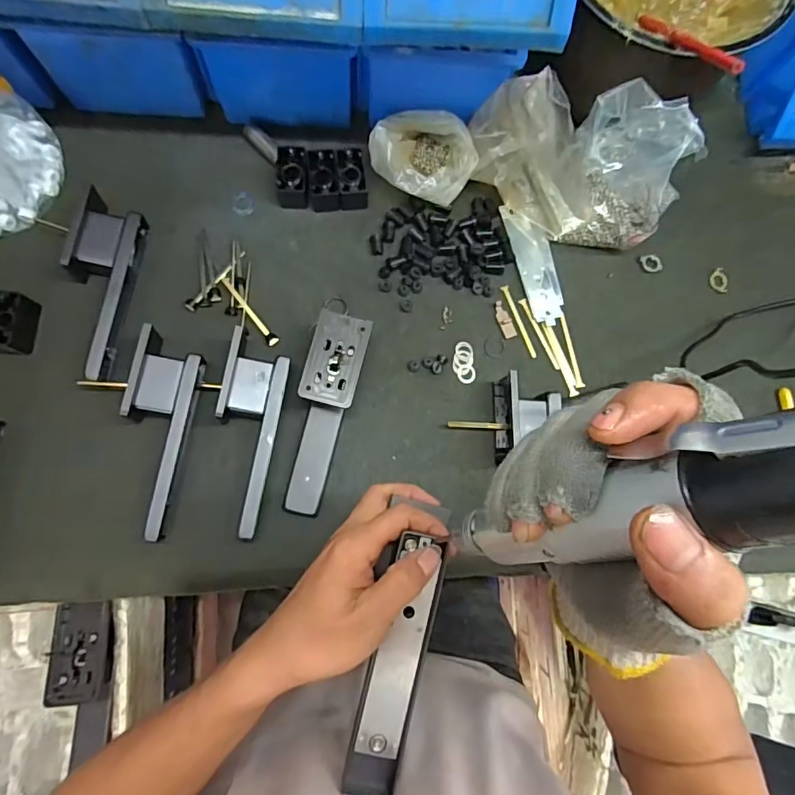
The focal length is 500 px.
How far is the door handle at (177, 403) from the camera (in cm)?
44.8
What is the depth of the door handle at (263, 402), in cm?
45.4
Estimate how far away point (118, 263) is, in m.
0.449
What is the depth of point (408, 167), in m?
0.489
